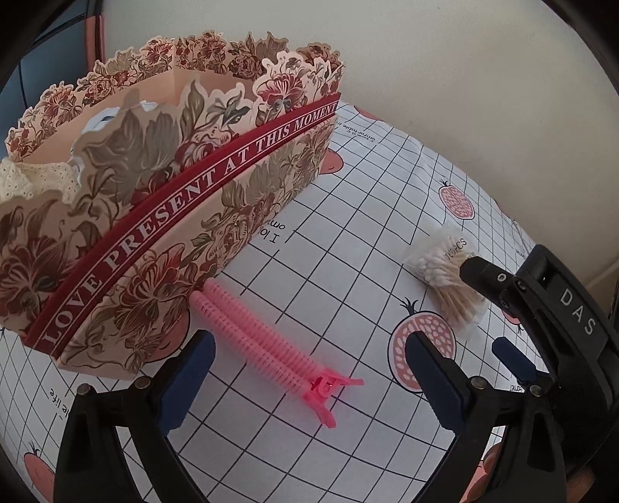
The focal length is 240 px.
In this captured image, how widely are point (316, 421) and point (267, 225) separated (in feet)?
0.466

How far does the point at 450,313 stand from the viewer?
0.166m

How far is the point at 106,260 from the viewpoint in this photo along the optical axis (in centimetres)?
5.7

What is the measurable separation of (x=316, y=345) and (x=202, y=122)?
133 millimetres

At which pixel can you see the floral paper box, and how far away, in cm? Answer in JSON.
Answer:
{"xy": [155, 217], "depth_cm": 7.0}

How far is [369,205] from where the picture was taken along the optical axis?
0.214m

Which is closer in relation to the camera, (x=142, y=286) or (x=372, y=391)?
(x=142, y=286)

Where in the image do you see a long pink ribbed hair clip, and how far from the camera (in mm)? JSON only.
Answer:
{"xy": [263, 337], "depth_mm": 120}

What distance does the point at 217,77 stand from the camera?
0.561ft

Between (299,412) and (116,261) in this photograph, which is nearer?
(116,261)

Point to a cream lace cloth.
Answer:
(35,178)

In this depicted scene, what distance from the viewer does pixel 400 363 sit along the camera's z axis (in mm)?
148

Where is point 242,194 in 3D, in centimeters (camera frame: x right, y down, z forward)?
(-3.4, -3.7, 11.5)

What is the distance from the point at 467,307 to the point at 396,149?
238 mm

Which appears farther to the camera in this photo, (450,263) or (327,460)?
(450,263)

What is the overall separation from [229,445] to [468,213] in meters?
0.347

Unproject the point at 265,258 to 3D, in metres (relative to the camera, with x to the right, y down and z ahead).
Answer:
(-0.030, -0.005, 0.165)

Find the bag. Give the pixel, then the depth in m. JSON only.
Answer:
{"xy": [445, 271], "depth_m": 0.159}

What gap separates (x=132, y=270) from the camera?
0.231 feet

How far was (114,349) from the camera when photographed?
0.253 feet

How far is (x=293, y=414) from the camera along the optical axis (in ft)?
0.393
